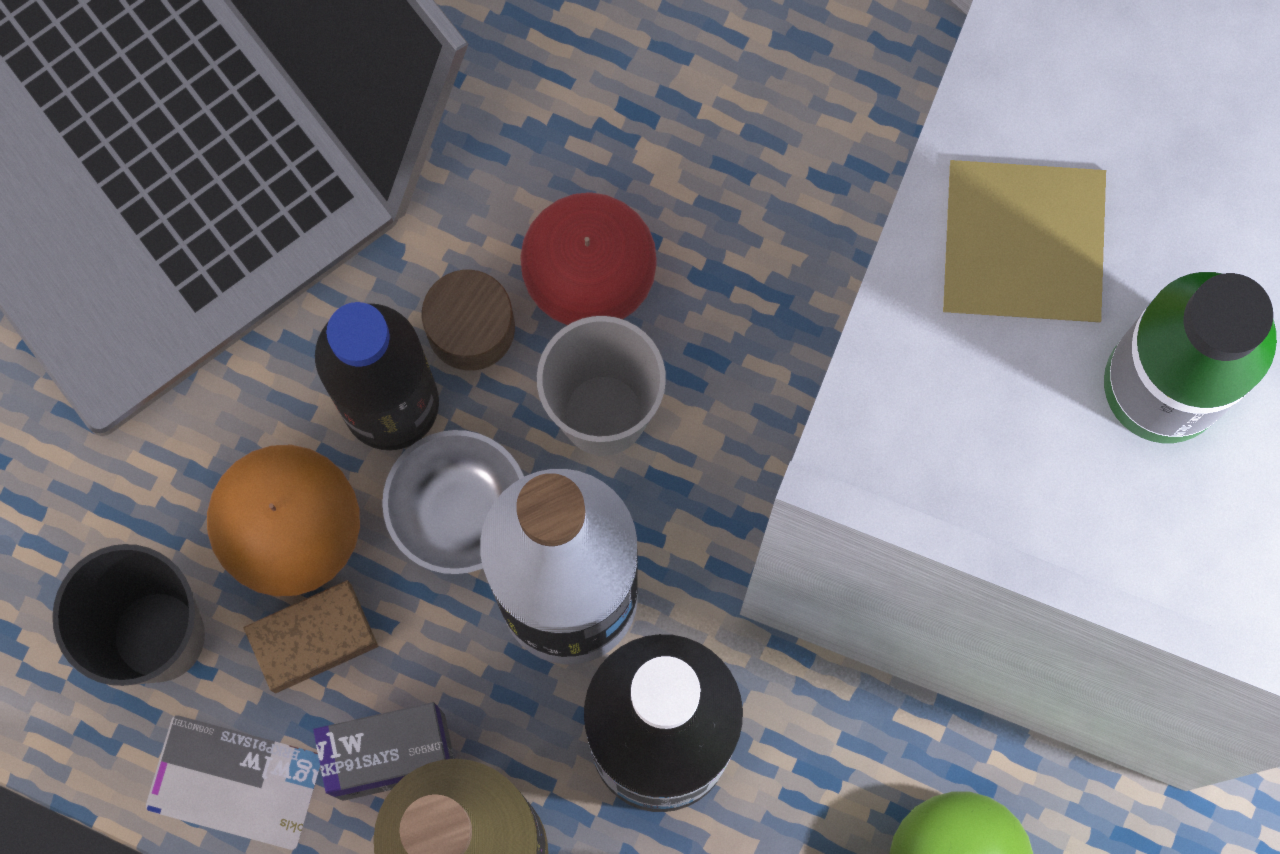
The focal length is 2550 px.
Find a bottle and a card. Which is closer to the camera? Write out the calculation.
Bottle: pixel (1191, 356), depth ≈ 94.2 cm
Card: pixel (234, 782), depth ≈ 139.1 cm
Comparison: 94.2 < 139.1
Closer to the camera: bottle
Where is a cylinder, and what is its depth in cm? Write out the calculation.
Location: (468, 319)
Edge pixels: (456, 271), (480, 368)
Span in the image = √((480 − 456)² + (368 − 271)²) = 100 px
Real span ≈ 5.5 cm
Depth = focal length × real span / span in the image = 2550 × 5.5 / 100 = 140.2 cm
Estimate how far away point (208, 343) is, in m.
1.428
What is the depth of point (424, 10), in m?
1.276
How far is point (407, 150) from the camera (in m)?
1.379
